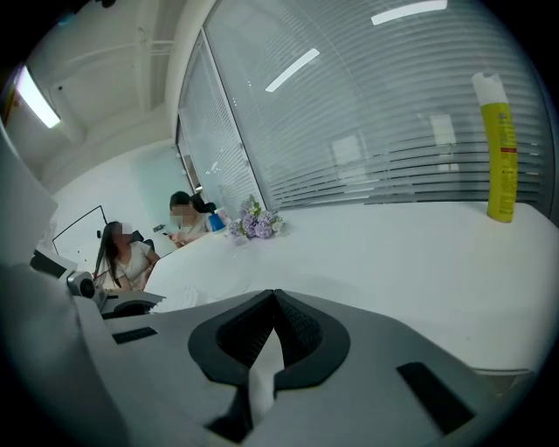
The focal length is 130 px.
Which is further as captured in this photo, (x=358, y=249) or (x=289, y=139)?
(x=289, y=139)

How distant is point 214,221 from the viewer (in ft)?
1.958

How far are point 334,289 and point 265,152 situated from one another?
576 millimetres

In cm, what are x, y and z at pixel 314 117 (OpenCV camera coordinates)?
(10.9, -32.5, 33.4)

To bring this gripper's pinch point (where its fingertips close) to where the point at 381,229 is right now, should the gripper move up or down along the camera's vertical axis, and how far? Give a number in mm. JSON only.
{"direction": "up", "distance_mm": 43}

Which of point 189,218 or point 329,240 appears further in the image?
point 189,218

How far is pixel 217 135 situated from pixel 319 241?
3.082 ft

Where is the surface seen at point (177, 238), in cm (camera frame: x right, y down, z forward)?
(-72.7, 11.2, 81.6)

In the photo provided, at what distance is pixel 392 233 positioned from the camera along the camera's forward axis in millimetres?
173

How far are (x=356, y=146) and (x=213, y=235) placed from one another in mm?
689

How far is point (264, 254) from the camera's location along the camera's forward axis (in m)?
0.274

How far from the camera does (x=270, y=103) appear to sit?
0.402m

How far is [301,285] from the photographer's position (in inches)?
6.14

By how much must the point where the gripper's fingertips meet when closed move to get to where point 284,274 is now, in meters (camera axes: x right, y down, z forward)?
(0.016, 0.024, 0.083)

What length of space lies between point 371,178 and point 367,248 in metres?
0.241

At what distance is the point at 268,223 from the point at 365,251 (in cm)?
23.3

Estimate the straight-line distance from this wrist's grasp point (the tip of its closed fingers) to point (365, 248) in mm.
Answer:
152

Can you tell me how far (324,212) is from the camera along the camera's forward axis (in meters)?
0.395

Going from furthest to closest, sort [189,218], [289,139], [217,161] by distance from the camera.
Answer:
[189,218]
[217,161]
[289,139]

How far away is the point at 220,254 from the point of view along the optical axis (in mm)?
357

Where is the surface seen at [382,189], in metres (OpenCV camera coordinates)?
(0.277, -0.092, 0.295)

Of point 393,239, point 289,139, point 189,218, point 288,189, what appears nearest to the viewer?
point 393,239

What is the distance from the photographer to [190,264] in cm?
35.5

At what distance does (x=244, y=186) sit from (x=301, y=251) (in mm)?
647

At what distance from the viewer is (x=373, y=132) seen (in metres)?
0.248

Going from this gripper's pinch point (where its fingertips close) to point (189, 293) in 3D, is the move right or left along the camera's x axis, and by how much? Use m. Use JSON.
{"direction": "left", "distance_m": 0.169}

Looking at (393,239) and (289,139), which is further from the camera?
(289,139)
